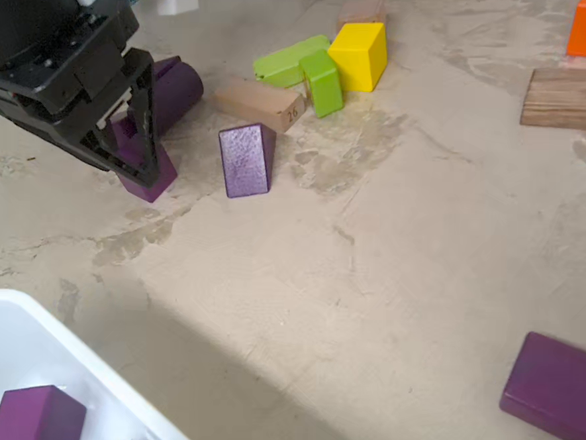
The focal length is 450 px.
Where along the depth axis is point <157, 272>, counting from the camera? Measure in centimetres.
roughly 27 centimetres
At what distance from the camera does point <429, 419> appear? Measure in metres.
roughly 0.18 metres
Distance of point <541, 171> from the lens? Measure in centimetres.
roughly 25 centimetres
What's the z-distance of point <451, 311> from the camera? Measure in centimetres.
roughly 21 centimetres
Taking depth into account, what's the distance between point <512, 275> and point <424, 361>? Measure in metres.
roughly 0.06 metres
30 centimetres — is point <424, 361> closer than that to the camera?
yes
